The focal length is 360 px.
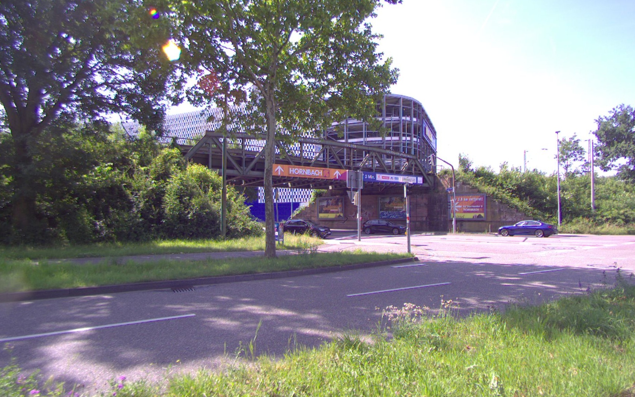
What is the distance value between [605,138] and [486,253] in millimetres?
58842

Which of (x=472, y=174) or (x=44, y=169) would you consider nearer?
(x=44, y=169)

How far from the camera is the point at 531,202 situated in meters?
40.8

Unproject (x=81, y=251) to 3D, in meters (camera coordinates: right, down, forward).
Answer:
(-8.84, 1.91, 13.35)

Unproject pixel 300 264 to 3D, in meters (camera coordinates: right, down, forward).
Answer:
(-0.50, 1.85, 10.52)

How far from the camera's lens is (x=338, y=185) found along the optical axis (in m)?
47.8

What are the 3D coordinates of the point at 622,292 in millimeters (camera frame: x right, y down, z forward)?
(4845, 1437, 5784)

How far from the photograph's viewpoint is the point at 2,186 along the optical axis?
1550 cm

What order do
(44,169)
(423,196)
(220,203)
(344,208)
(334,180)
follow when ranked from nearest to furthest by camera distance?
1. (44,169)
2. (220,203)
3. (334,180)
4. (423,196)
5. (344,208)

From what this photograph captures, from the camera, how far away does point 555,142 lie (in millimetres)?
48363

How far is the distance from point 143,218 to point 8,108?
7519mm

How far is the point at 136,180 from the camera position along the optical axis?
20846 millimetres

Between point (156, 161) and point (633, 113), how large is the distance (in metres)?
65.7

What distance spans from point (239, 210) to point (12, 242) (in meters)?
12.0

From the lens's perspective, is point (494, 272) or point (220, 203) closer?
point (494, 272)

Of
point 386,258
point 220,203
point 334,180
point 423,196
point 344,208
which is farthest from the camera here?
point 344,208

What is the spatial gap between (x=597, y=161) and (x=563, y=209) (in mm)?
24600

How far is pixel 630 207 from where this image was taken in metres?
39.8

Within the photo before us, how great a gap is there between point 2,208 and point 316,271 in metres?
16.7

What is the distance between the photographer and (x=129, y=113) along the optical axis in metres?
16.4

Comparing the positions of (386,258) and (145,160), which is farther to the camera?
(145,160)

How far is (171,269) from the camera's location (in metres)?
9.17

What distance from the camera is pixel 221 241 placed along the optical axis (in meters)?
18.3
